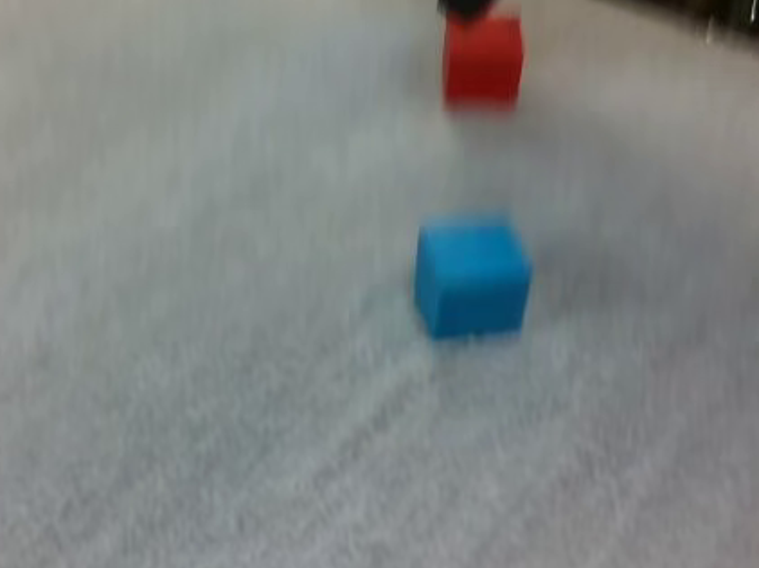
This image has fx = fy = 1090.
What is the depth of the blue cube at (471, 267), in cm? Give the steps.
Actual span ≈ 4.8 cm
Edge pixels: (467, 220), (478, 335)
Span in pixels = √((478 - 467)² + (335 - 220)²) = 116 px
Depth = focal length × actual span / span in pixels = 1090 × 4.8 / 116 = 45.1 cm
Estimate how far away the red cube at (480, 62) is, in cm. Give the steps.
Actual span ≈ 4.0 cm
Edge pixels: (445, 62), (522, 62)
Span in pixels = 522 - 445 = 77 px
Depth = focal length × actual span / span in pixels = 1090 × 4.0 / 77 = 56.6 cm
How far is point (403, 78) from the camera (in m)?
0.597
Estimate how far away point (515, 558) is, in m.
0.393
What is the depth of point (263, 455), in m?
0.416
